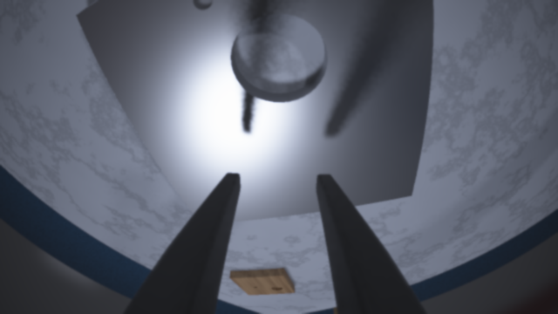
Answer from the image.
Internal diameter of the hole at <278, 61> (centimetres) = 4.4
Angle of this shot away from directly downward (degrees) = 42
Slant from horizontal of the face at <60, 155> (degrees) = 0
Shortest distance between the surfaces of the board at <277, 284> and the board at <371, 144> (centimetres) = 11.5
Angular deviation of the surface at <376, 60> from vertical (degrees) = 90
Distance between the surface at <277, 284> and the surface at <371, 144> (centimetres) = 22.6
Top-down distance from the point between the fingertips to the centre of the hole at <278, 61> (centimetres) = 5.3
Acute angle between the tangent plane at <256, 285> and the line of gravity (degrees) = 90
